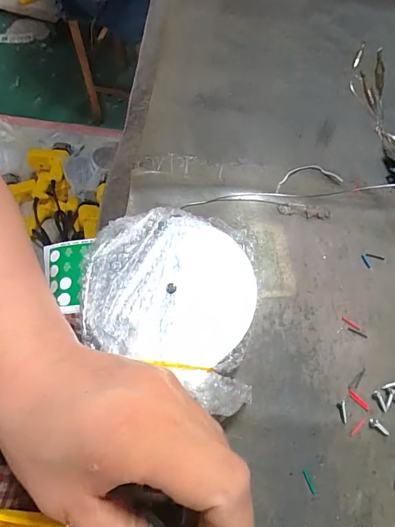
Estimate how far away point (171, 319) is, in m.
0.23
